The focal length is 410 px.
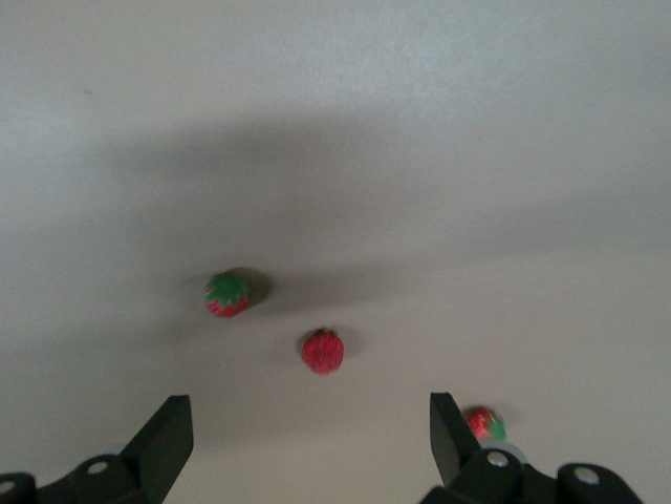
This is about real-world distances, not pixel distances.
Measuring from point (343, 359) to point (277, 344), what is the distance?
0.053 meters

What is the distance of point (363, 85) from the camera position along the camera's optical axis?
249 millimetres

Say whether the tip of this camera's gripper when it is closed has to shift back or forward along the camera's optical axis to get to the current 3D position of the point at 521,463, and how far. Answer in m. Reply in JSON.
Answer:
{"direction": "back", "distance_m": 0.060}

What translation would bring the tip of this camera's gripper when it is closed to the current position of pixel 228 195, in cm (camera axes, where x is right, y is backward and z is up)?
(-6.4, -11.0, 9.9)

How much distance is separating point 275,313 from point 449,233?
0.140m

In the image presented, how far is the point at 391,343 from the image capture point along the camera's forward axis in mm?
316

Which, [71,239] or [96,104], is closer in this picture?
[96,104]

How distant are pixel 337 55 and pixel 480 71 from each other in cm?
8.8

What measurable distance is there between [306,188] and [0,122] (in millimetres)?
200

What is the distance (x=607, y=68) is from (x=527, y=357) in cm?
20.9

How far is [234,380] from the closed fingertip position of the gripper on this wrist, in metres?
0.186

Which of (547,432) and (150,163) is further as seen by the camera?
(547,432)

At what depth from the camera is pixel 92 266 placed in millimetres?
293

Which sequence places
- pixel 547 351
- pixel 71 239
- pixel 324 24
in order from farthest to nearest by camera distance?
pixel 547 351 > pixel 71 239 > pixel 324 24

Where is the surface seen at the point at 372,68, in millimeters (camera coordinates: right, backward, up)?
(21, -245, 112)

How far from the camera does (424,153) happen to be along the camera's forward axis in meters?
0.264

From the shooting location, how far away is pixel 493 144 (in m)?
0.261

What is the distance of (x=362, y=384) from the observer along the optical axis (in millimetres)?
330

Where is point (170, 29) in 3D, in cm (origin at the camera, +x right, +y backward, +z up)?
(-9.9, -23.8, 13.2)

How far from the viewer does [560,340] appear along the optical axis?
31.4 centimetres

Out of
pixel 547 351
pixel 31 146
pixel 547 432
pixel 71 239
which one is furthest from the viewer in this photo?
pixel 547 432

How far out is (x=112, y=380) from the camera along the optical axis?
0.330m

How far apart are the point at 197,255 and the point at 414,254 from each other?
0.155 metres

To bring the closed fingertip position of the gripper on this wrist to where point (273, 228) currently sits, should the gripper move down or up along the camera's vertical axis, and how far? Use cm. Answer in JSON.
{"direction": "up", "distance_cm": 7.7}

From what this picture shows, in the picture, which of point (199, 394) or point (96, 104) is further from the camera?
point (199, 394)

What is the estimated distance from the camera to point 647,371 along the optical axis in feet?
1.063

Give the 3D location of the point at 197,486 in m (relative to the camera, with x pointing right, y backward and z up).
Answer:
(-0.130, -0.372, -0.215)
